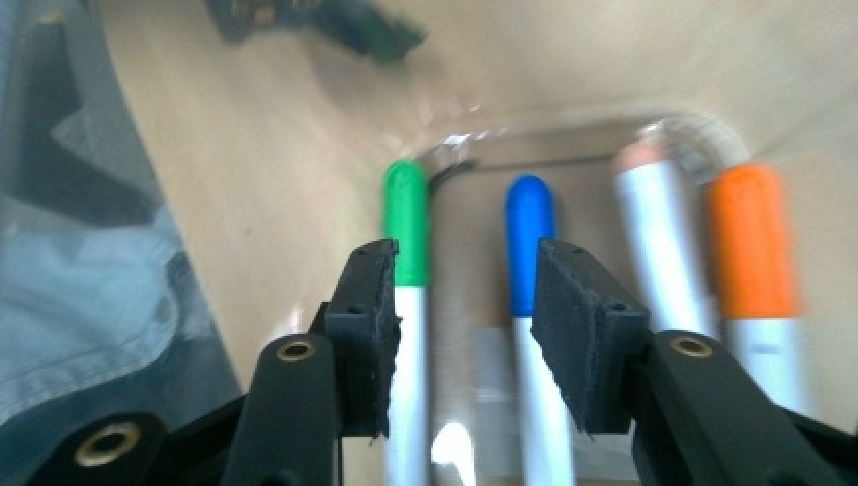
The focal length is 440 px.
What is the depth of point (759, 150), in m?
0.150
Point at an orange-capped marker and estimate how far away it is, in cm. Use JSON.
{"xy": [757, 292], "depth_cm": 12.8}
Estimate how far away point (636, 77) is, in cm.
16.5
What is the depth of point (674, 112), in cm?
15.9
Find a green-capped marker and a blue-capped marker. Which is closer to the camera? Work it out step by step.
Green-capped marker: pixel (405, 185), depth ≈ 16.2 cm
Blue-capped marker: pixel (547, 420), depth ≈ 13.8 cm
Depths: 13.8 < 16.2
Answer: blue-capped marker
